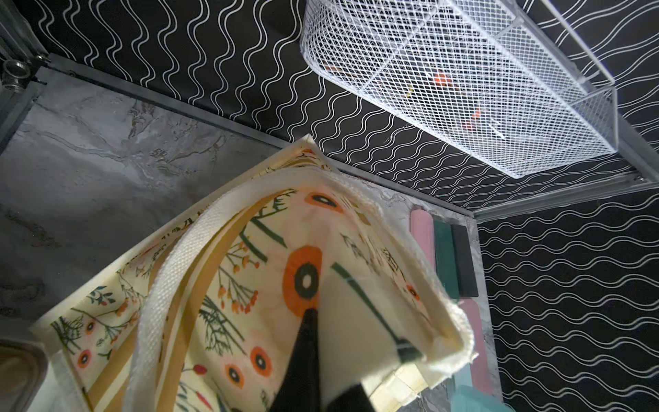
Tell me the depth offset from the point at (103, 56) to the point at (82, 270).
My estimate is -7.1 cm.
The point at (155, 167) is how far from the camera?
The camera is 39.9 cm from the point at (155, 167).
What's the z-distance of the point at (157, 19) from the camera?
Roughly 33.5 cm from the viewpoint.
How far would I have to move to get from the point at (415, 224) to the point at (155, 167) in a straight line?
The distance is about 61.6 cm.
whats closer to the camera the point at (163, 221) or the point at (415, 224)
Looks like the point at (163, 221).
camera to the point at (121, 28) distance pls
I'd estimate 35.0 cm.
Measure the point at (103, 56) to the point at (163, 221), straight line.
Roughly 28.8 cm in a straight line.
